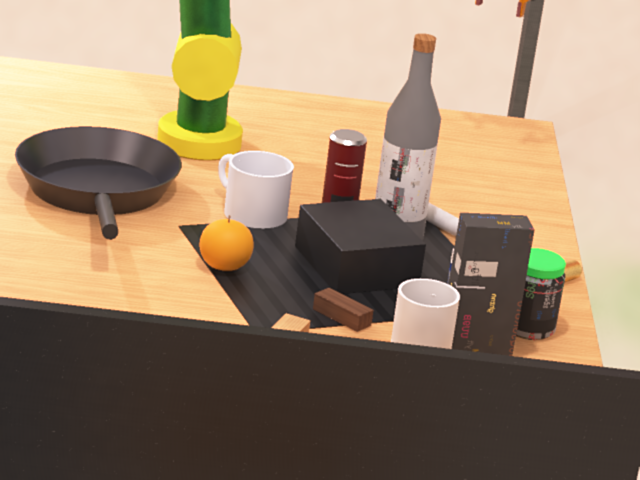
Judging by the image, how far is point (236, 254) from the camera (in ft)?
8.265

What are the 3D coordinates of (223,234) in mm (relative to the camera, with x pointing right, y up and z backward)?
(-128, 7, -2517)

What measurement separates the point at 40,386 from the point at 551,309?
27.14 inches

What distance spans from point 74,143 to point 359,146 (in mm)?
452

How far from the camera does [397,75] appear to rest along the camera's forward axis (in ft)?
18.429

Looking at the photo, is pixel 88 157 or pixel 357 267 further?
pixel 88 157

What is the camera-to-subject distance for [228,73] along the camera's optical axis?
2.834m

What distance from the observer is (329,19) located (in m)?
6.011

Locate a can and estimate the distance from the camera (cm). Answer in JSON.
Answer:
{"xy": [344, 166], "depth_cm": 267.5}

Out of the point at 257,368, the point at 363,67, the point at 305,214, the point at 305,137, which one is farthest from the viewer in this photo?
the point at 363,67

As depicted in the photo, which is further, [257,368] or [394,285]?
[394,285]

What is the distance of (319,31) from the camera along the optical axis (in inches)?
232.10

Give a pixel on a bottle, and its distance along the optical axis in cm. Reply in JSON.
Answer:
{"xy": [411, 141], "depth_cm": 261.3}

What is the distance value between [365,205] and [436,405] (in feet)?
1.786

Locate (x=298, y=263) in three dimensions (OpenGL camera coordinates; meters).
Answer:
(-0.029, -0.032, -2.599)

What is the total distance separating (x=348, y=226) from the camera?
2.569 metres

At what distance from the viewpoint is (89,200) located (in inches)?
104.13

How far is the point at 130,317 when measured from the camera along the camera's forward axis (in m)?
2.125

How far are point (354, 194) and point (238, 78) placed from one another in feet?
9.147
